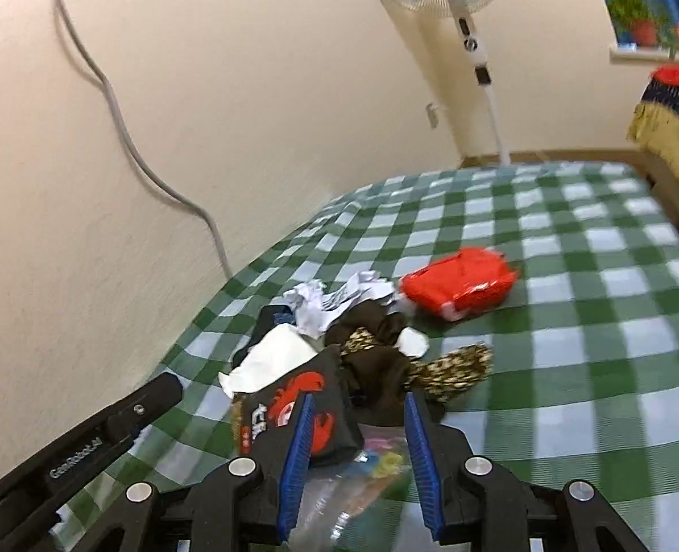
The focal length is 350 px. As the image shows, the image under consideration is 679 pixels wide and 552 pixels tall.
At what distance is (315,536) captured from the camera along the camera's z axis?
131 mm

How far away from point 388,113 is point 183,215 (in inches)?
25.65

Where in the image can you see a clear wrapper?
(340, 499)

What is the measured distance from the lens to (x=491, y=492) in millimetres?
56

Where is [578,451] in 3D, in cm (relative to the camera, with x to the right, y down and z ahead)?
(11.0, 7.8, 11.8)

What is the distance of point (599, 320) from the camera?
0.563 ft

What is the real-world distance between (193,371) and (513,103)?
141.0 cm

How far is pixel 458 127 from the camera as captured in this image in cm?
131.5

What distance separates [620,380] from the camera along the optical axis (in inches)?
5.26

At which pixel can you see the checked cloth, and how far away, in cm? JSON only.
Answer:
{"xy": [556, 342], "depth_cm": 17.7}

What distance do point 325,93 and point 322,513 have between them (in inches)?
26.13

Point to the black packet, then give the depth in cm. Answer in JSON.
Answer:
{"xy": [337, 401], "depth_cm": 15.0}

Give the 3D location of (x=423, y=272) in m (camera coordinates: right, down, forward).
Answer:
(0.062, -0.003, 0.253)

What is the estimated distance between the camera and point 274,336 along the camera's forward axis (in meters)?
0.23

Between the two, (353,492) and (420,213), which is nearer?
(353,492)

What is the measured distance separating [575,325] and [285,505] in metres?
0.20

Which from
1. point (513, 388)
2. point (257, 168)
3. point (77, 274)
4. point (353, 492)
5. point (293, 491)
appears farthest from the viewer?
point (257, 168)

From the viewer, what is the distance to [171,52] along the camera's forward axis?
339 millimetres

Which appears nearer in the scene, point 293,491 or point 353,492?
point 293,491

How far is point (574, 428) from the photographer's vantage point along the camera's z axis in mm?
129
